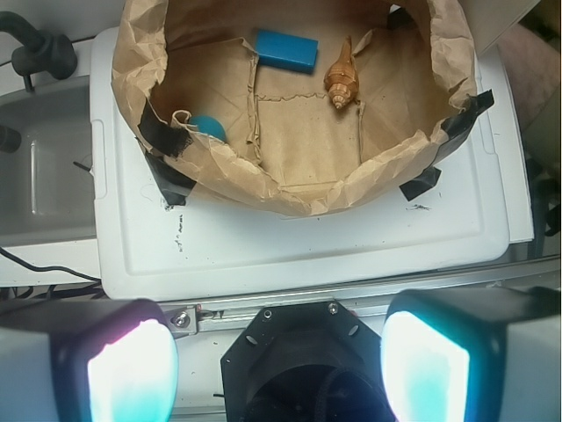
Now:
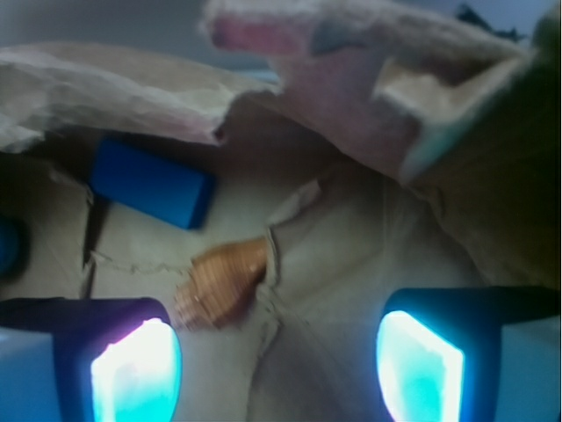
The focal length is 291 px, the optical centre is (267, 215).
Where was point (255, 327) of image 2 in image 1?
[350, 113]
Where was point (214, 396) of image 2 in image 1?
[336, 151]
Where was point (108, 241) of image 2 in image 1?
[262, 87]
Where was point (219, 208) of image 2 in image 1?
[320, 62]
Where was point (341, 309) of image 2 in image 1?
[387, 95]
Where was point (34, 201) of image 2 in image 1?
[210, 73]
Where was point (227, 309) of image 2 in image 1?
[346, 90]
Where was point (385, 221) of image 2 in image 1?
[398, 55]
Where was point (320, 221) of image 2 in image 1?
[372, 58]
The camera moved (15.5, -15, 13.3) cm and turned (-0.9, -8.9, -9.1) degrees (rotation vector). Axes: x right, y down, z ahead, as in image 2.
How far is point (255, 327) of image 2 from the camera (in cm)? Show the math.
Match in image 1: (350, 113)
Lens distortion: small
With the camera's turn undone = (350, 113) rotated by (0.9, 8.9, 9.1) degrees = (419, 120)
Parallax in y = 120 - 327 = -207 px
Pixels from centre = 120 - 215 = -95 px
Depth = (focal length · move down - pixels from centre · move ahead) / parallax = (291 · (-15) - (-95) · 13.3) / (-207) = (-4365 - (-1263.5)) / (-207) = -3101.5 / (-207) = 15.0 cm
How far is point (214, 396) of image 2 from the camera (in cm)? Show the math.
Match in image 1: (336, 151)
Lens distortion: too large to triangulate
Depth ≈ 14.9 cm
